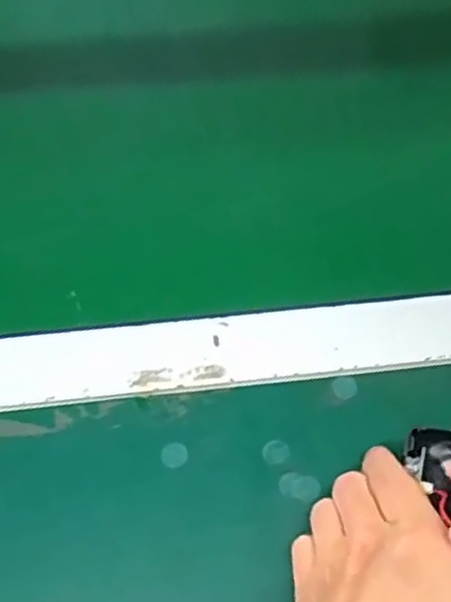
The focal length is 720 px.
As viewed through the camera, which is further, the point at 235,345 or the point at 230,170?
the point at 230,170

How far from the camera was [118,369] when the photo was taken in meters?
0.39

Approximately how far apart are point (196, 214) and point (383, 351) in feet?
0.49

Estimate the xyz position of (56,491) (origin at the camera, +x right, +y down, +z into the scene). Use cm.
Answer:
(-8.4, 9.6, 35.6)

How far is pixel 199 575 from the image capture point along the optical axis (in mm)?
328

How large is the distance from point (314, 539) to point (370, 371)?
108mm

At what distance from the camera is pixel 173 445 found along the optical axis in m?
0.36

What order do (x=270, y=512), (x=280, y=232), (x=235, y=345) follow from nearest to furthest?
(x=270, y=512), (x=235, y=345), (x=280, y=232)

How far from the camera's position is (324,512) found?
31.4 cm

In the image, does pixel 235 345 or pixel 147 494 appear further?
pixel 235 345

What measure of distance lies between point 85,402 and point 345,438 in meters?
0.14

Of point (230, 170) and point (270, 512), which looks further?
point (230, 170)

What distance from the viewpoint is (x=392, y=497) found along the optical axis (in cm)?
29.8

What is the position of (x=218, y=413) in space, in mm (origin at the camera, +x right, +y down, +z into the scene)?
(-3, 59, 371)

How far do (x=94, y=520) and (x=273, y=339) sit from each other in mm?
134

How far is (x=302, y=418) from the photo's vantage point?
36.8 centimetres

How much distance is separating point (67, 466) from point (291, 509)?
0.378 ft

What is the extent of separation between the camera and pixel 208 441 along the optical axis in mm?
363

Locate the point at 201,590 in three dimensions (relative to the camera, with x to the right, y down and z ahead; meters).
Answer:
(-0.012, 0.136, 0.323)

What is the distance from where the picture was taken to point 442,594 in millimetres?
244

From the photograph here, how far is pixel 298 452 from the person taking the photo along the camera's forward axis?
14.08 inches

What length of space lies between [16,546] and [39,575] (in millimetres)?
19

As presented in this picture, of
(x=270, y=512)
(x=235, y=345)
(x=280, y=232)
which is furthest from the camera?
(x=280, y=232)
